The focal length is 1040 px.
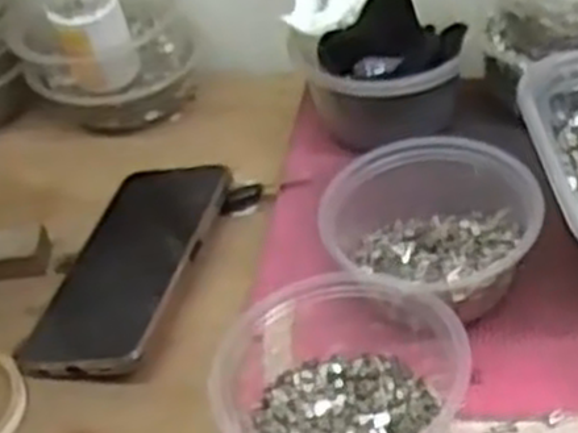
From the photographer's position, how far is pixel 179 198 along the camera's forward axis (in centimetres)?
77.3

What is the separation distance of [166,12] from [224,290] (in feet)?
0.739

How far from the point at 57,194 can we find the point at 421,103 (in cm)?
24.0

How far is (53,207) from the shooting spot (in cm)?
69.3

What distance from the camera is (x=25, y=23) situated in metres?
0.721

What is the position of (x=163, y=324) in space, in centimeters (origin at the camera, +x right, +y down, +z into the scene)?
(-6.7, 5.9, 57.9)

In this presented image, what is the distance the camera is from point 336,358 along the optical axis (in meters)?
0.522

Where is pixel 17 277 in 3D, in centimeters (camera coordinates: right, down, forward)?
(-15.4, 3.6, 63.3)

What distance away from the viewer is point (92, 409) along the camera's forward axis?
55.8 centimetres

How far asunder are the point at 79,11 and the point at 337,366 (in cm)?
28.3

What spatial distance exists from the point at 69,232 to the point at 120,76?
4.18 inches

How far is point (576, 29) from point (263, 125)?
0.231 metres

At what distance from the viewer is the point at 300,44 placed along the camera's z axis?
642 mm

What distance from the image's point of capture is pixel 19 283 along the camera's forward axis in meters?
0.631

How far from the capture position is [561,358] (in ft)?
1.706

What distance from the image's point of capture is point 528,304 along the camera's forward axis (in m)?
0.546

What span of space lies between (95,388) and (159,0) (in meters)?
0.288

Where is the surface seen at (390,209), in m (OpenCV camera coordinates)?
(0.058, -0.004, 0.596)
